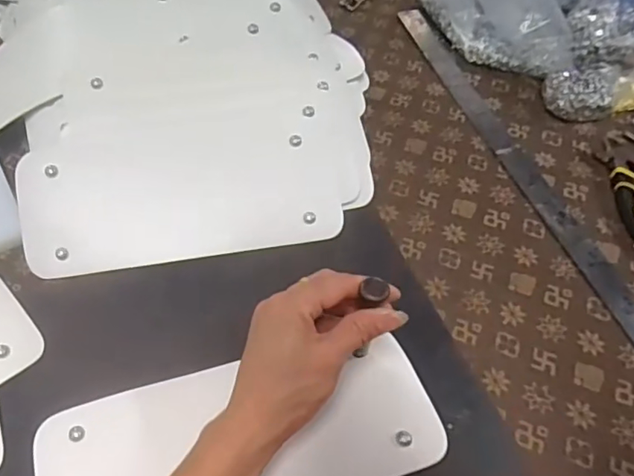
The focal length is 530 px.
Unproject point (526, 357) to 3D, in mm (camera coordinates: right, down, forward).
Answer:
(169, 101, 472)

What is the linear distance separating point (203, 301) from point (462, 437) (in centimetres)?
23.5

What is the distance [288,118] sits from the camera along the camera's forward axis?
1.763ft

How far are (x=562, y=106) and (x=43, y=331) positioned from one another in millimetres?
581

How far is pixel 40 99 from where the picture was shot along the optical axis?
500 millimetres

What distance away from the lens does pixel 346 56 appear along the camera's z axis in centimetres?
63.6

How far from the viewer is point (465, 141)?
2.025 ft

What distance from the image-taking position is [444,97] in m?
0.655

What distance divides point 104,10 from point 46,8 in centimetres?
7.8

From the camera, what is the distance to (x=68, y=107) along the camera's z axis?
49.6cm

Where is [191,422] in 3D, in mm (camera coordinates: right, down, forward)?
(-95, 139, 377)

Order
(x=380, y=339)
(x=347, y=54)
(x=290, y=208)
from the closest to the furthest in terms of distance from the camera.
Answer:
(x=380, y=339) < (x=290, y=208) < (x=347, y=54)

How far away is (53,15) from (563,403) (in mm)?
636

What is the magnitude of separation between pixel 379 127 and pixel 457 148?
8.4cm

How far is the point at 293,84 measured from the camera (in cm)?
56.3

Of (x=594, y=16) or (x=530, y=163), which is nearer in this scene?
(x=530, y=163)

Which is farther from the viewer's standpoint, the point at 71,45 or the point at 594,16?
the point at 594,16

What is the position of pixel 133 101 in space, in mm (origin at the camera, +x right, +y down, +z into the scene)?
(-185, -137, 513)

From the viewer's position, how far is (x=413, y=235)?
535 millimetres

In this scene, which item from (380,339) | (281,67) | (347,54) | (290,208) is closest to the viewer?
(380,339)

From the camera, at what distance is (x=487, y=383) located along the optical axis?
453mm

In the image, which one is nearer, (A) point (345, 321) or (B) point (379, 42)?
(A) point (345, 321)

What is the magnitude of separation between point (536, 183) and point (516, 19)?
0.696ft
